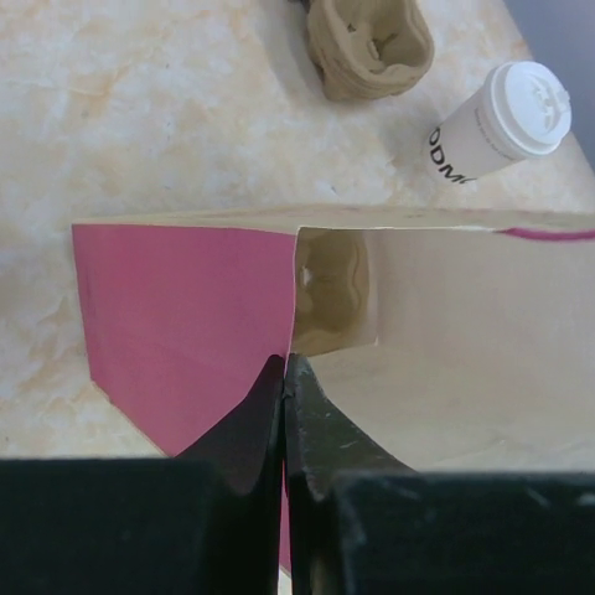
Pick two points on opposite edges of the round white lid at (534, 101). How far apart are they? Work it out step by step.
Physical span: about 8.2 cm
Opposite edges: (524, 61), (547, 151)
Span in the image = sqrt((547 - 524)^2 + (151 - 61)^2) = 93 px
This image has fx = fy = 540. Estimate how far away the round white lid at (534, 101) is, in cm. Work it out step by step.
Distance from the camera = focal length * physical span / span in the image = 540 * 8.2 / 93 = 47.6 cm
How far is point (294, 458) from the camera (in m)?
0.08
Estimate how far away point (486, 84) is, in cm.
46.5
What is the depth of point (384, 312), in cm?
40.0
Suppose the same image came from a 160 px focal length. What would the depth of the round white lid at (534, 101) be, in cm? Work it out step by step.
Distance from the camera = focal length * physical span / span in the image = 160 * 8.2 / 93 = 14.1 cm
